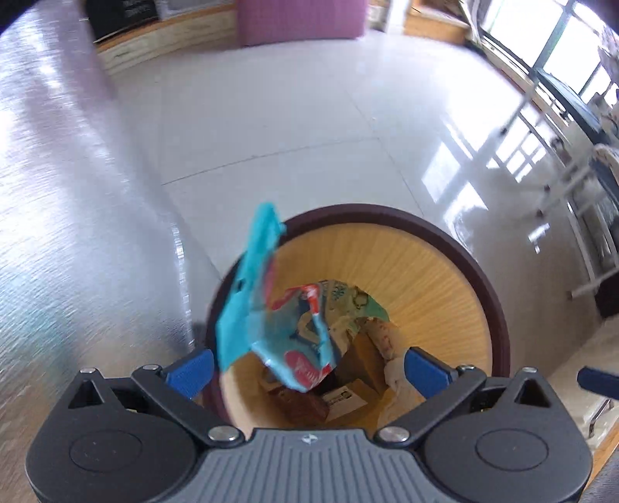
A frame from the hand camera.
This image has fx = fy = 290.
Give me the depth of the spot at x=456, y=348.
The camera is 11 inches from the spot at x=456, y=348.
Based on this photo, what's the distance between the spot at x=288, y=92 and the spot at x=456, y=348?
Best guess: 46 inches.
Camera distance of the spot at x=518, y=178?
Roughly 39 inches from the viewpoint.
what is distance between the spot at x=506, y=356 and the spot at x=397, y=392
It's about 6 inches.
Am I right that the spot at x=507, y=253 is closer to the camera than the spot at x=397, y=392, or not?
nope
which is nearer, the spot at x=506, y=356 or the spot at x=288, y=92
It's the spot at x=506, y=356.
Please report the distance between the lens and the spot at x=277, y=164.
I'd estimate 35 inches.
